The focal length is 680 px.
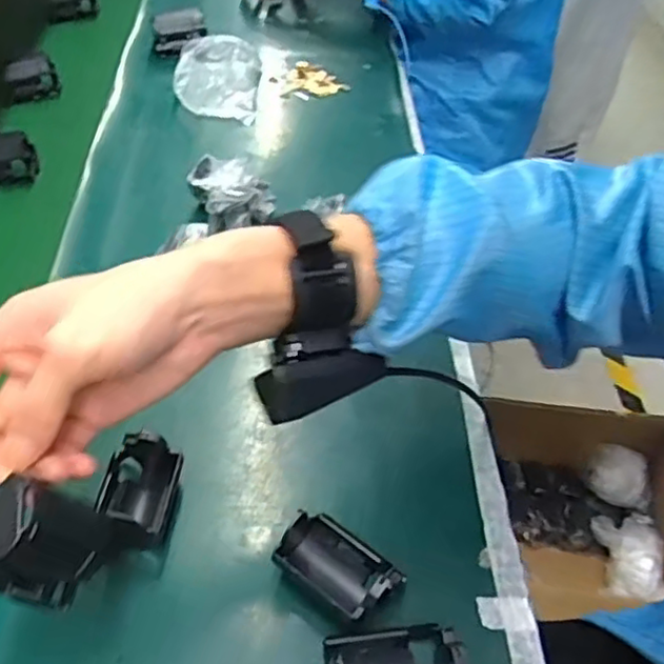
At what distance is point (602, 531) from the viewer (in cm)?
107.5

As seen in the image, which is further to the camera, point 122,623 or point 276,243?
point 122,623

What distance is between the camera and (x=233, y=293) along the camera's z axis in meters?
0.321

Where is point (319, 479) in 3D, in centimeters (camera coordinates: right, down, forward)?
(-1.0, 10.6, 47.0)

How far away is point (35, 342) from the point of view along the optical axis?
11.96 inches

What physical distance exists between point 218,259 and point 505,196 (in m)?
0.147

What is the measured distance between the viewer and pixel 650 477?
110.5cm

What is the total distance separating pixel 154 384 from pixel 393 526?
20.6cm

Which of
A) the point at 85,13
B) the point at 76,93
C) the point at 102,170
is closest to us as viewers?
the point at 102,170

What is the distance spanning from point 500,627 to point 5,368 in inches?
12.50

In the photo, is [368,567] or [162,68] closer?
[368,567]

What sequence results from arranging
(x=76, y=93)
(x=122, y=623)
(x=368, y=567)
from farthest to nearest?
(x=76, y=93)
(x=368, y=567)
(x=122, y=623)

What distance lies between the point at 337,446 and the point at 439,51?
70.7 centimetres

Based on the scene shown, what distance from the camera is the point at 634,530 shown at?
104.7 centimetres

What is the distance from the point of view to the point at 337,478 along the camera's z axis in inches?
18.77

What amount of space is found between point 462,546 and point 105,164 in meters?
0.525

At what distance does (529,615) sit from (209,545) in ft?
0.661

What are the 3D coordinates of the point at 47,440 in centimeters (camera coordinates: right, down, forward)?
(-13.0, 4.9, 29.1)

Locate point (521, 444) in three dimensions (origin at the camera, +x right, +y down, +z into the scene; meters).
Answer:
(0.313, 0.197, 1.168)

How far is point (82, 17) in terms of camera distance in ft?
3.348

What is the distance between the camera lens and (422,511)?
1.524 feet

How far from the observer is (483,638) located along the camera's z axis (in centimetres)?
39.6
